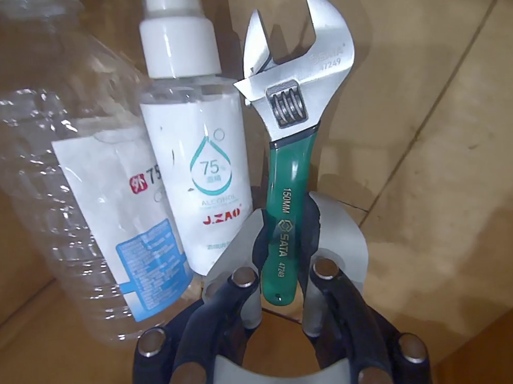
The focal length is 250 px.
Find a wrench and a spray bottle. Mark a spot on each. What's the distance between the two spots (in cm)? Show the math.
Wrench: at (298, 99), depth: about 9.6 cm
Spray bottle: at (195, 156), depth: about 9.8 cm
Difference across the image: about 4.6 cm
Depth difference = 9.8 - 9.6 = 0.2 cm
Distance = sqrt(difference across the image^2 + depth difference^2) = sqrt(4.6^2 + 0.2^2) = 4.6 cm
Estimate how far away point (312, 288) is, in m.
0.08
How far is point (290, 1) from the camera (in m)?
0.10
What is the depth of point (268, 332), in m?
0.19
